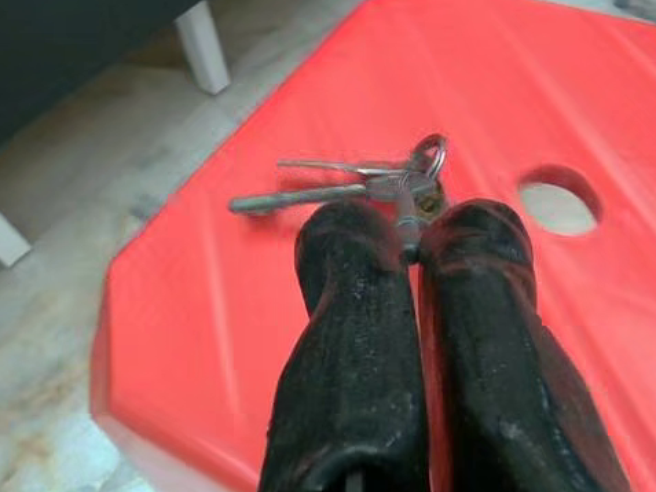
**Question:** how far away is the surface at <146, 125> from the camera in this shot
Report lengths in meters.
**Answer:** 0.886m.

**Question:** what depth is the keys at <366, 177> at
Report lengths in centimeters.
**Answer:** 20.2cm.

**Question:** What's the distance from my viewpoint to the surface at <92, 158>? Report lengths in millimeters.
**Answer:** 858mm.

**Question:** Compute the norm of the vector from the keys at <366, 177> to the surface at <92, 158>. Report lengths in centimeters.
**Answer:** 75.9cm.

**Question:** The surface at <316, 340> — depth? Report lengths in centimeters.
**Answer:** 6.6cm.

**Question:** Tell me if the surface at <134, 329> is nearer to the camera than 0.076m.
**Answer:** No.

